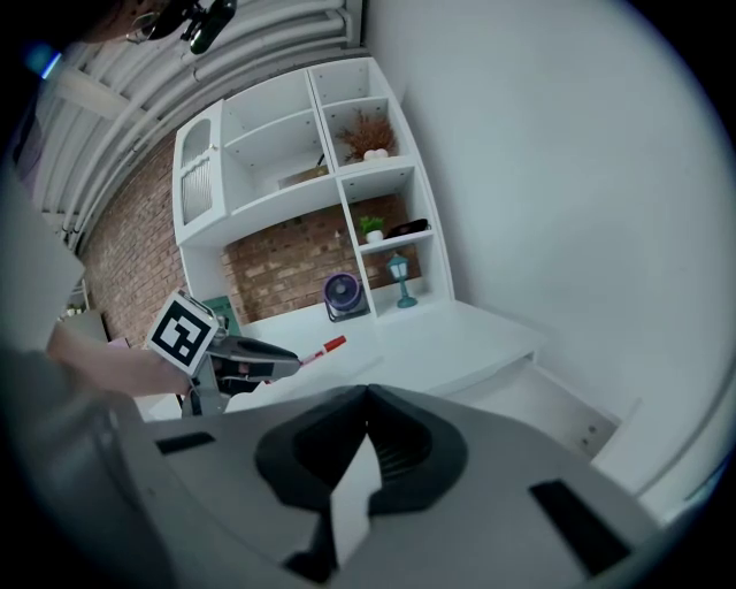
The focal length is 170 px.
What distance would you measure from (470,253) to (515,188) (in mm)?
314

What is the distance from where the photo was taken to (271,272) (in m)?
0.823

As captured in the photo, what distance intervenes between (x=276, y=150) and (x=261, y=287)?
67.1 centimetres

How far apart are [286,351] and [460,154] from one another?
30.82 inches

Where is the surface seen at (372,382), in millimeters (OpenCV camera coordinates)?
(5, 150, 281)

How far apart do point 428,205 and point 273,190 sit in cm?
70.5

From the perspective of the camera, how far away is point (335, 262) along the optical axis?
33.28 inches

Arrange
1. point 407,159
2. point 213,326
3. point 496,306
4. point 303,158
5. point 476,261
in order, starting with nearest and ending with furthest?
point 213,326 < point 407,159 < point 496,306 < point 476,261 < point 303,158

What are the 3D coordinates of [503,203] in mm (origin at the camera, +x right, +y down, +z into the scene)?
(390, -270, 396)

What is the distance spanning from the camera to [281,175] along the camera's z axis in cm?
68.3

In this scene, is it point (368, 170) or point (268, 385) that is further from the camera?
point (368, 170)

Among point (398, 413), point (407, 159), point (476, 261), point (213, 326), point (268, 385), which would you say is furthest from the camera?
point (476, 261)

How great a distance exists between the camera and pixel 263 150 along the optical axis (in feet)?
1.822

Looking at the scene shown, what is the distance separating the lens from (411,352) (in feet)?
1.125

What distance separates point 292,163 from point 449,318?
0.939m

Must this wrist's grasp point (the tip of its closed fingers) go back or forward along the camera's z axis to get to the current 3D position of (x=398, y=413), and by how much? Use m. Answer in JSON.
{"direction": "back", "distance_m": 0.036}

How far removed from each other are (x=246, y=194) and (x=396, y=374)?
0.879 meters

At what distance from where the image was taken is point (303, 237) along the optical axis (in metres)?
0.810

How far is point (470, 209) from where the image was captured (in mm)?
545

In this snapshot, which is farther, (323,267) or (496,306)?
(323,267)

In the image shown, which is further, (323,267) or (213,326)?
(323,267)

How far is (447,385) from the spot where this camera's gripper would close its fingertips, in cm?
19.2

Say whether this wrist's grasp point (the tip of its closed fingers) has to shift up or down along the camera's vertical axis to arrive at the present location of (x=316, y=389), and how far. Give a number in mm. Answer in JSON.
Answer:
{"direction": "down", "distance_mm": 123}

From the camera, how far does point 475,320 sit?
0.396 metres

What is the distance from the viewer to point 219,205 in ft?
1.507

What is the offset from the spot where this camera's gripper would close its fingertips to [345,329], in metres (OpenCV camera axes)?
(-0.074, 0.064, 0.481)

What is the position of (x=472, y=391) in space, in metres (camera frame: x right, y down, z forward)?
(0.230, 0.215, 0.326)
